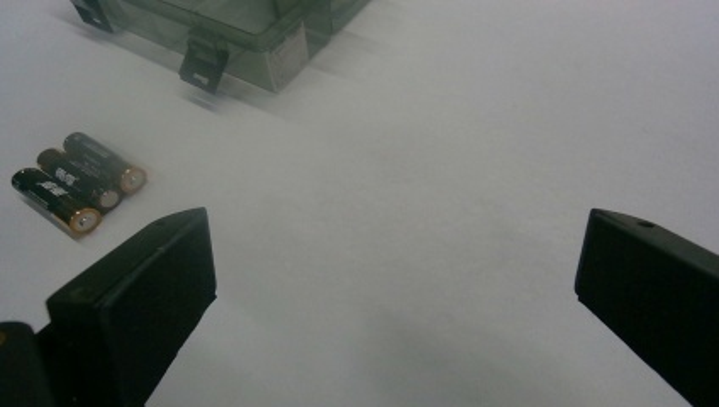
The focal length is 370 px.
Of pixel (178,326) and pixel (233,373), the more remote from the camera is pixel (233,373).
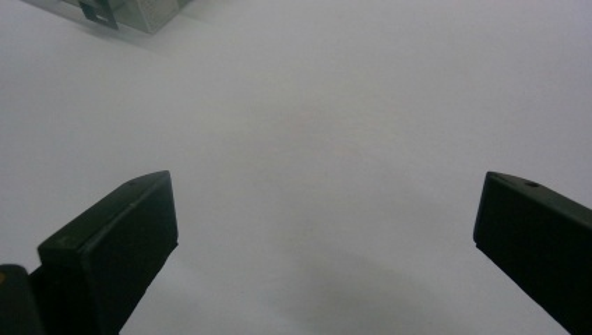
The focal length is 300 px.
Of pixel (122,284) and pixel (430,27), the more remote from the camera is pixel (430,27).
